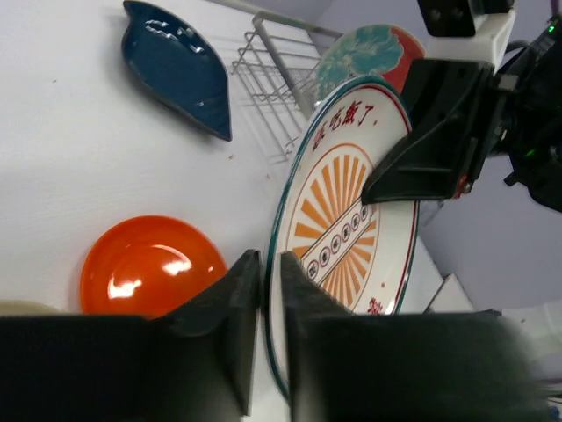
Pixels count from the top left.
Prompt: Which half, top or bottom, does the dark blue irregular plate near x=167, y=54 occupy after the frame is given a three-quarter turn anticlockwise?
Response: top

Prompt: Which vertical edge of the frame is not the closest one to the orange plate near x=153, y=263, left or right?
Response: right

